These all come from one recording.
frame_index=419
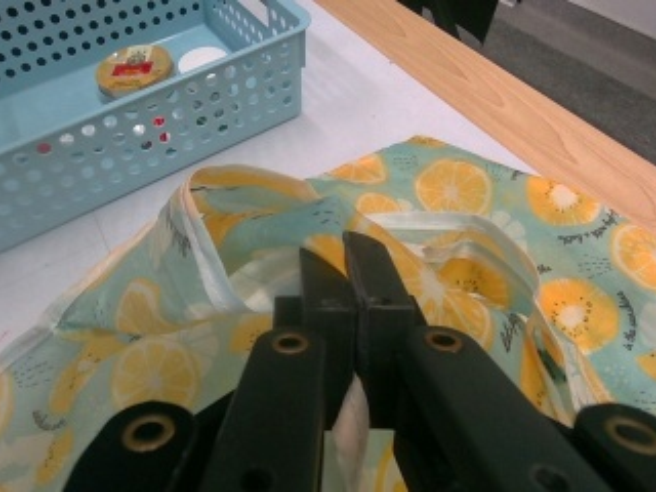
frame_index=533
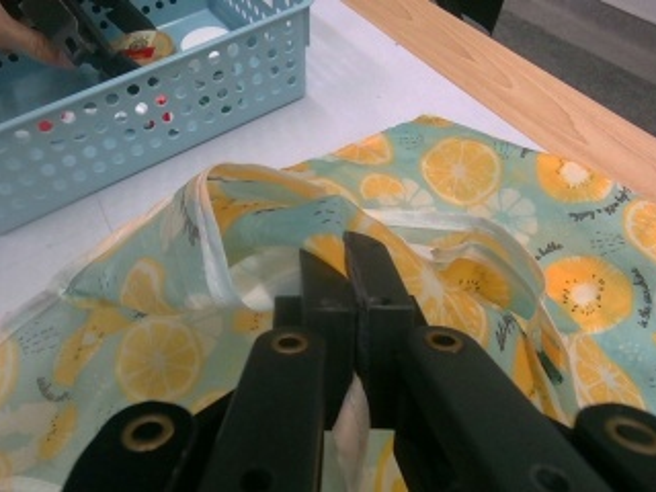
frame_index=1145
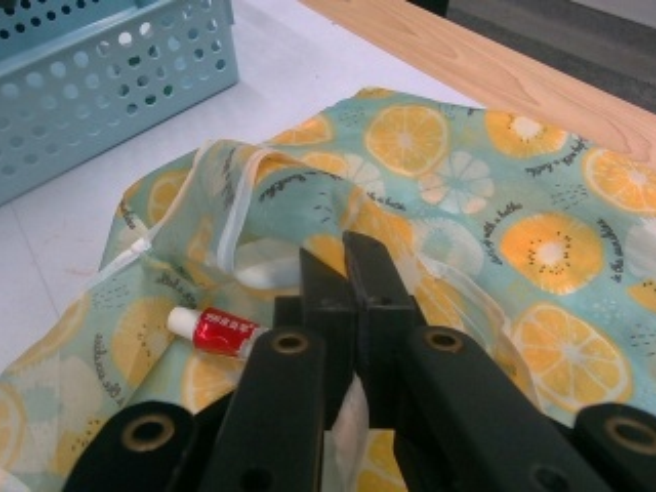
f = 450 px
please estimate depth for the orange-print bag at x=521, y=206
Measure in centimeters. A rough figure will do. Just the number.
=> 25
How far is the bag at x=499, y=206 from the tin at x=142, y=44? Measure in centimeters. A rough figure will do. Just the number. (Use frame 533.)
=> 34
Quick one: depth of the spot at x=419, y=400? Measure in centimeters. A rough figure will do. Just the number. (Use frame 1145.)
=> 7
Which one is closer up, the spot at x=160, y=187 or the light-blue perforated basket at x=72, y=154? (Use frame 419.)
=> light-blue perforated basket at x=72, y=154
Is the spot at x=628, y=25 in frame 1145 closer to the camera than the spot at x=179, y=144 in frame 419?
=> No.
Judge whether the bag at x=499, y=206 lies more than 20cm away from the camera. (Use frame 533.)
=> Yes.
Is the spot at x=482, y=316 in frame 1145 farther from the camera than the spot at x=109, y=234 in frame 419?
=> No.
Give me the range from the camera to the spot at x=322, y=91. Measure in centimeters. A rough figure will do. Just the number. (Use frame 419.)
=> 41
